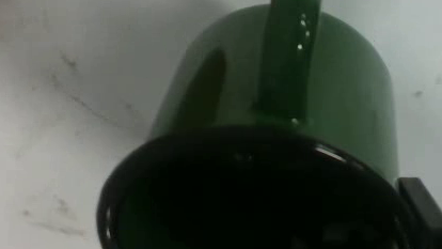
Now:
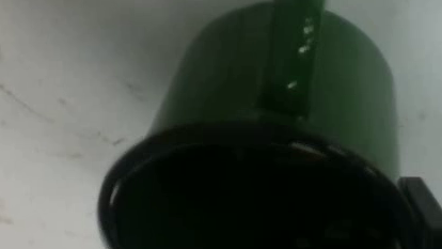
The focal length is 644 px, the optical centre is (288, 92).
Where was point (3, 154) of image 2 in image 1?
[77, 165]
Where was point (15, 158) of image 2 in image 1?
[88, 168]
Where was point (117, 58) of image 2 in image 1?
[175, 60]
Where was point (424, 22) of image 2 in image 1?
out of view
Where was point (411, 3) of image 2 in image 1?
out of view
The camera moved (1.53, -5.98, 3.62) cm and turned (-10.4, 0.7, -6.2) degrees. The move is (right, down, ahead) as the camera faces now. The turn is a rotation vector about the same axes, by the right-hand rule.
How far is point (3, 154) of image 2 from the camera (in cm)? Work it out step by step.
Match in image 1: (77, 165)
Lens distortion: small
Corrected for the turn = (77, 165) rotated by (10.4, -0.7, 6.2) degrees = (68, 24)
Shift in y = 24 - 154 = -130 px
Pixels from centre = 24 - 92 = -68 px
Depth = (focal length · move down - pixels from centre · move ahead) / shift = (644 · (-5.98) - (-68) · 3.62) / (-130) = (-3851.12 - (-246.16)) / (-130) = -3604.96 / (-130) = 27.7 cm
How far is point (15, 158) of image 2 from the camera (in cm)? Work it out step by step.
Match in image 1: (88, 168)
Lens distortion: small
Corrected for the turn = (88, 168) rotated by (10.4, -0.7, 6.2) degrees = (79, 28)
Shift in y = 28 - 158 = -130 px
Pixels from centre = 28 - 92 = -64 px
Depth = (focal length · move down - pixels from centre · move ahead) / shift = (644 · (-5.98) - (-64) · 3.62) / (-130) = (-3851.12 - (-231.68)) / (-130) = -3619.44 / (-130) = 27.8 cm
